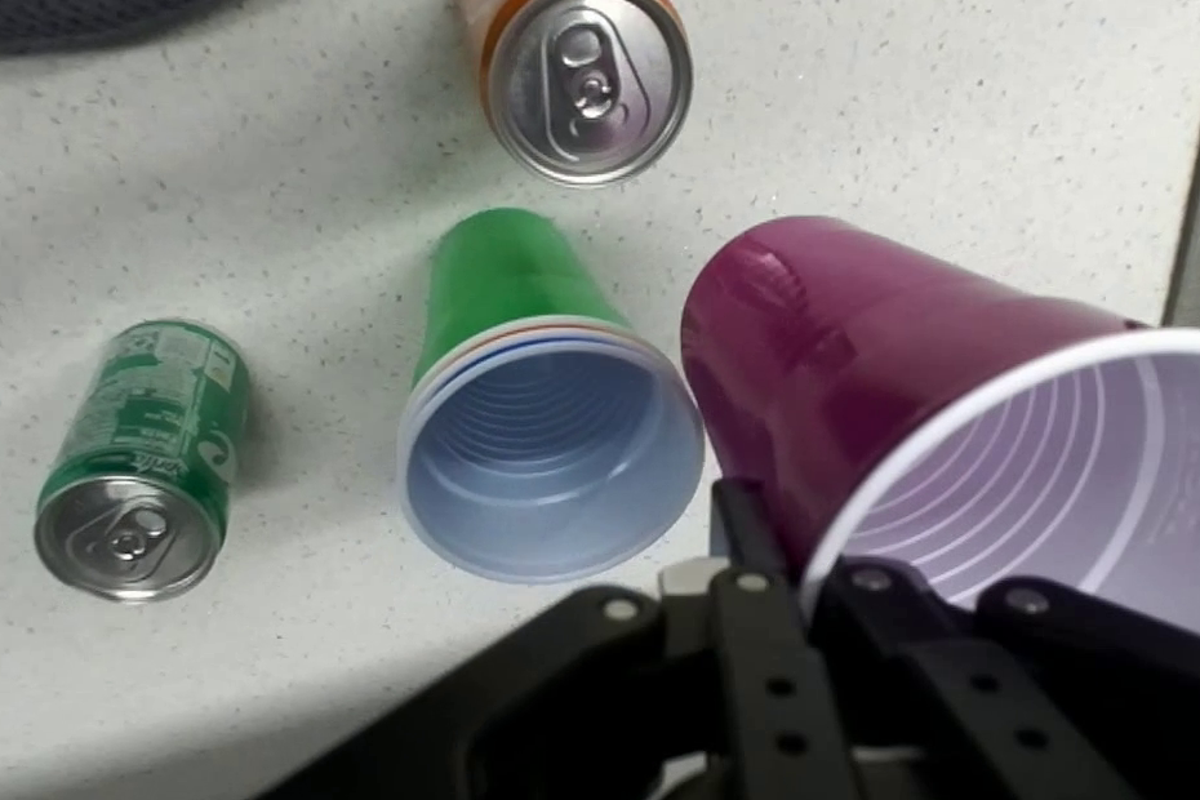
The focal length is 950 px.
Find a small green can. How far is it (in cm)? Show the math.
Position in the image: (134, 494)
Opposite edges: (72, 426), (228, 496)
Span in the image = √((228 − 72)² + (496 − 426)²) = 171 px
True span ≈ 5.4 cm
Distance from the camera = focal length × true span ÷ span in the image = 950 × 5.4 ÷ 171 = 30.0 cm
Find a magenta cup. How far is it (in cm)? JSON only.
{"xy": [1103, 462], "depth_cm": 18.7}
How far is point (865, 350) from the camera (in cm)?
14.6
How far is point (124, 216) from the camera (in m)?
0.348
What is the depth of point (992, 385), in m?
0.124
